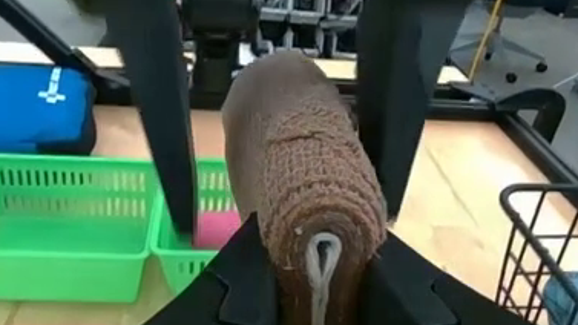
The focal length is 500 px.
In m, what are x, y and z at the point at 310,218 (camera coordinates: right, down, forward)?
(0.003, 0.009, 0.080)

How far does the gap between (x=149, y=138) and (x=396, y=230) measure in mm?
365

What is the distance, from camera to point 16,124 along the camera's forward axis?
40.9 cm

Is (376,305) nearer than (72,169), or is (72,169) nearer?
(376,305)

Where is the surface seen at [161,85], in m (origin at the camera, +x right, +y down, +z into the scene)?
(-0.029, -0.017, 0.108)

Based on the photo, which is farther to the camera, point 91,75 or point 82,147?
point 91,75

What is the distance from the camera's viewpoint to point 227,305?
2.53 inches

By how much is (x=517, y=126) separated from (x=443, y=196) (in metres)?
0.18

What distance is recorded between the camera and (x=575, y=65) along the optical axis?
3.16 metres

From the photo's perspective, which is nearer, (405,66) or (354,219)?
(354,219)

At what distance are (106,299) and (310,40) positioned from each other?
2.01 meters

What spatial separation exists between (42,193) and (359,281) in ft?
1.23

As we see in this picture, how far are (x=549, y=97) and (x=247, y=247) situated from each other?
0.66m

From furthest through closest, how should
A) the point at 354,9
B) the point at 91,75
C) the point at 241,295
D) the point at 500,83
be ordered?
the point at 500,83 → the point at 354,9 → the point at 91,75 → the point at 241,295

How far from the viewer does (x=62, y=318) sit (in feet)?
1.07

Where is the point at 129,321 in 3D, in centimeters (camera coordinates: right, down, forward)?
(-10.9, 10.8, 33.3)

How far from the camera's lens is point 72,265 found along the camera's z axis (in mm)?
306

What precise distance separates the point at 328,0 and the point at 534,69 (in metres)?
1.66

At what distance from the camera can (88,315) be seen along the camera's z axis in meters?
0.33

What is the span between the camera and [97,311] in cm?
33.5

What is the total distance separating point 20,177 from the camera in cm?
38.4

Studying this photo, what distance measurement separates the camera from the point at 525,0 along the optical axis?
116.19 inches

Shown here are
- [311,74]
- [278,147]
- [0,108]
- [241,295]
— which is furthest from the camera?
[0,108]
